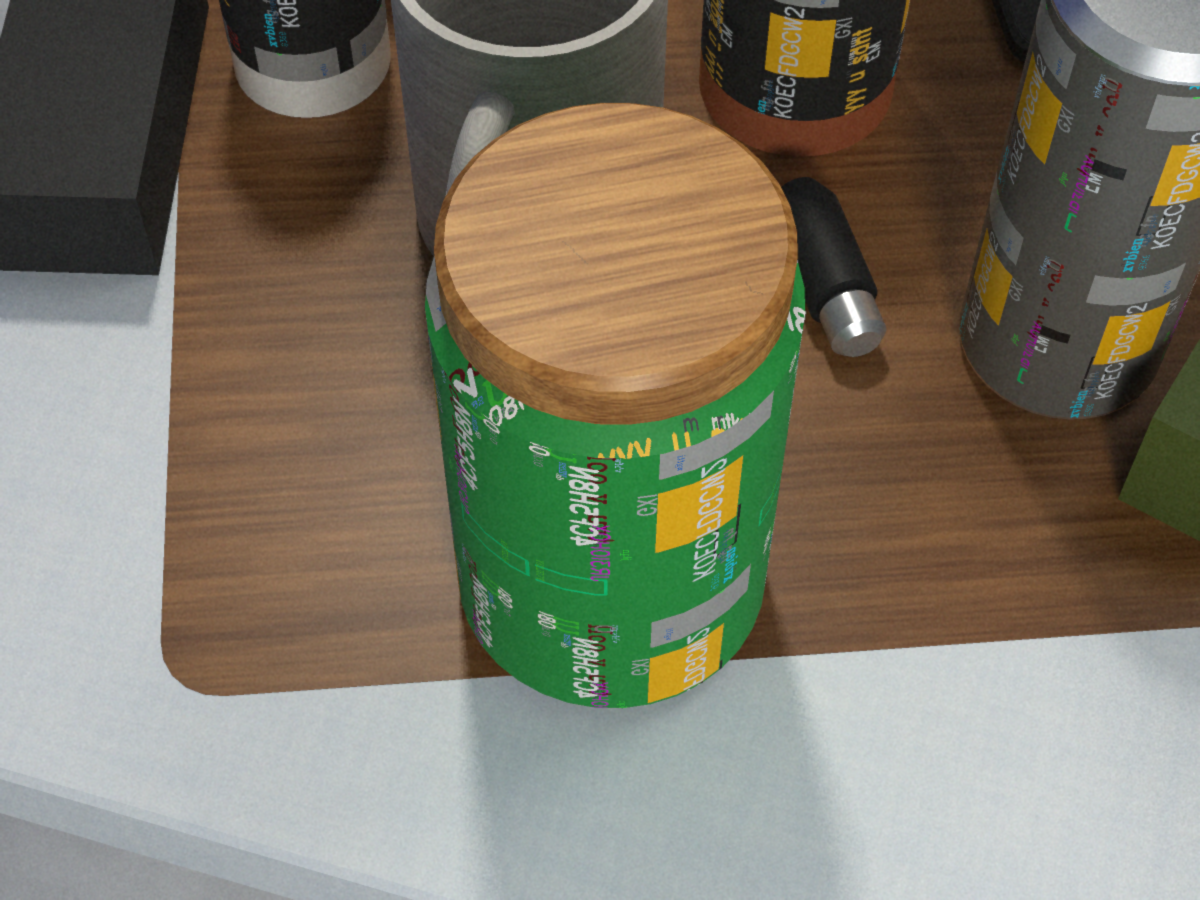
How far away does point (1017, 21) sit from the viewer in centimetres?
58.9

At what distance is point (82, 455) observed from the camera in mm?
521

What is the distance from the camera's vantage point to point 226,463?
520 mm

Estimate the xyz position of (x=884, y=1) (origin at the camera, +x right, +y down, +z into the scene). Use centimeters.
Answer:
(7.4, -11.6, 53.0)

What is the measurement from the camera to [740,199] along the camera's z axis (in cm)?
39.1

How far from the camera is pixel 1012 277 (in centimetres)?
49.0

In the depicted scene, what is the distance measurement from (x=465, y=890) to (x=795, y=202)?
201mm

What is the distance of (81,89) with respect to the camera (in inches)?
21.37

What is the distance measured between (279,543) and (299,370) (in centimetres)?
5.2

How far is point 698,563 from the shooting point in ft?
1.402

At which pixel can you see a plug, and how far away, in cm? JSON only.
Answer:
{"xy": [834, 270], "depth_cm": 52.9}

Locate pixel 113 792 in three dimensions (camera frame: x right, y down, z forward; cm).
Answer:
(-11.2, 7.9, 47.3)

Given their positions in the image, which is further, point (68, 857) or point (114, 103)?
point (68, 857)

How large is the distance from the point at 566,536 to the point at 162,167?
20.1 cm

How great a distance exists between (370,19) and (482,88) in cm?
9.9

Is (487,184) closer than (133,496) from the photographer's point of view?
Yes

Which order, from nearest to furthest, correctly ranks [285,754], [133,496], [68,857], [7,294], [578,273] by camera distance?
1. [578,273]
2. [285,754]
3. [133,496]
4. [7,294]
5. [68,857]

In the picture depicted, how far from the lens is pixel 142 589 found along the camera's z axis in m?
0.501
